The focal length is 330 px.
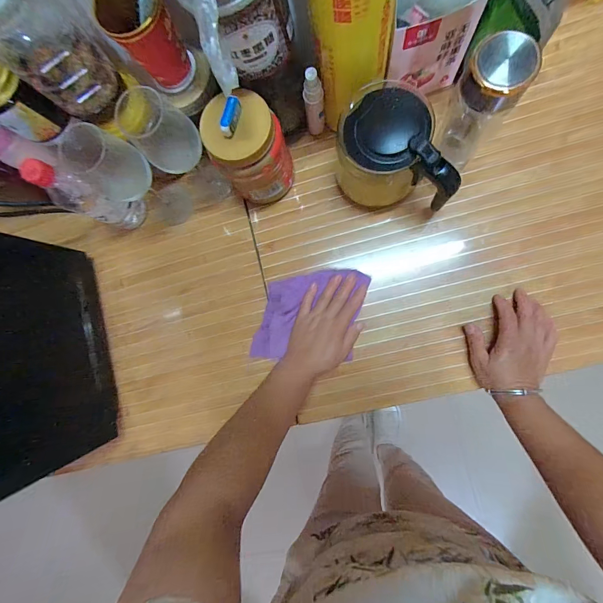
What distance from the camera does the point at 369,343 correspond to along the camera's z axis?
0.516 m

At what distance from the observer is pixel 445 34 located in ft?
1.320

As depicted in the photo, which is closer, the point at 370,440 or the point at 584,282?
the point at 584,282

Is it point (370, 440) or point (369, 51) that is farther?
point (370, 440)

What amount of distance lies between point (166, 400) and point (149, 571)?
335 millimetres

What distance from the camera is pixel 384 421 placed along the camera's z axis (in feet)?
3.876

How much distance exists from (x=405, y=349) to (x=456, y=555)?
261mm

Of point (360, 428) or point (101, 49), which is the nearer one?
point (101, 49)

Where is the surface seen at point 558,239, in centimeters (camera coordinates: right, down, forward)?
(38.5, -9.3, 48.9)

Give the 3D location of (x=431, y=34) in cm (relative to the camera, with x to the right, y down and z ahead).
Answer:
(15.7, -32.3, 39.5)

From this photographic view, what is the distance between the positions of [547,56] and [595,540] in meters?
0.628

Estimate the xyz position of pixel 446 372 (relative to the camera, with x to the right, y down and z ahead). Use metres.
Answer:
(0.220, 0.109, 0.498)

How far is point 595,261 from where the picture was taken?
18.44 inches

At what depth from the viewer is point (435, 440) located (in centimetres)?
110.8

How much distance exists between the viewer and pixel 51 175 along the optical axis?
1.380 feet

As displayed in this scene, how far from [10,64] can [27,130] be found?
0.109 meters

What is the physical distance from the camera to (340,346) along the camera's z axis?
0.481 metres

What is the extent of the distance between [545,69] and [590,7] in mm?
136

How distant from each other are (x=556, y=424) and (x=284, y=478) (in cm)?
113.3

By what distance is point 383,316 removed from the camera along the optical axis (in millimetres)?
513

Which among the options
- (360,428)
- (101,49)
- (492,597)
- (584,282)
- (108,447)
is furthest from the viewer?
(360,428)

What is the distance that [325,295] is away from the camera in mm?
506

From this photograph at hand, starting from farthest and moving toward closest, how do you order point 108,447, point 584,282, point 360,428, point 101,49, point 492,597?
point 360,428
point 108,447
point 584,282
point 101,49
point 492,597
